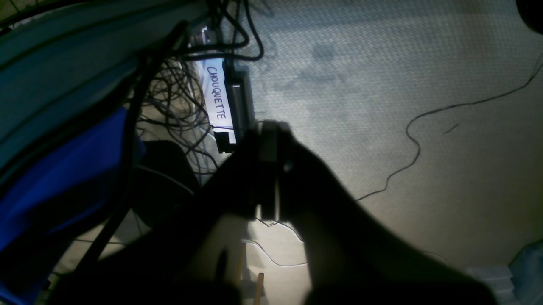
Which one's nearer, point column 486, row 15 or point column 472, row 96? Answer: Point column 486, row 15
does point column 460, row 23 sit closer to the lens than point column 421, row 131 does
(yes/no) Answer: Yes
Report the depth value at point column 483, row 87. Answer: 58.9 cm
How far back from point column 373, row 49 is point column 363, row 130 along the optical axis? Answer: 12.6 cm
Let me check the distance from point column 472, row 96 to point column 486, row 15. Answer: 19.3 cm
